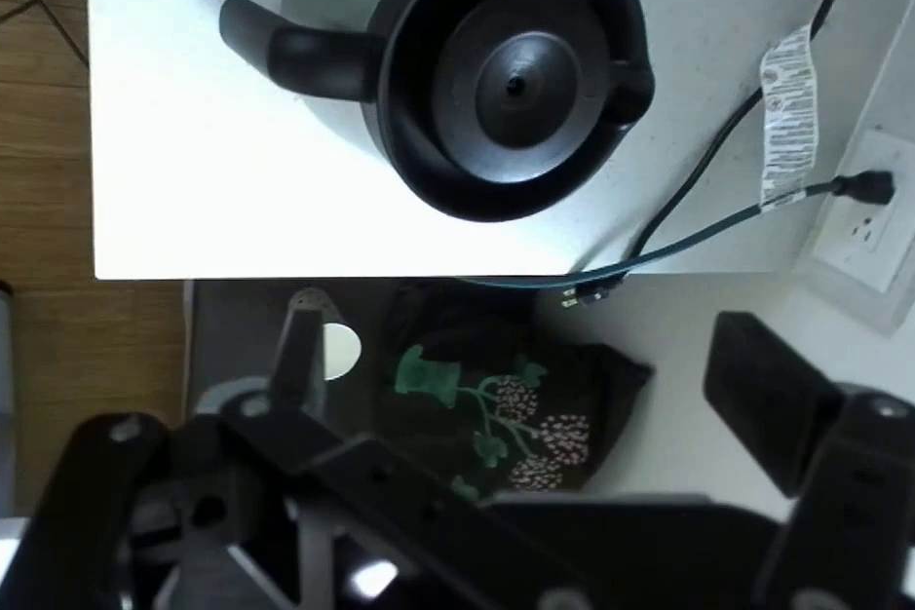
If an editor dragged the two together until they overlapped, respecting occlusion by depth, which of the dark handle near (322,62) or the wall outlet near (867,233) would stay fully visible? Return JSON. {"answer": "the dark handle"}
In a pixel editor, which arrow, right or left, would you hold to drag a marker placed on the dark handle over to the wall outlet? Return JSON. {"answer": "right"}
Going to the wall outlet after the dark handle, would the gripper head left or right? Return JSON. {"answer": "right"}
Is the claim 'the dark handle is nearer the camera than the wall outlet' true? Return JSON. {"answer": "yes"}
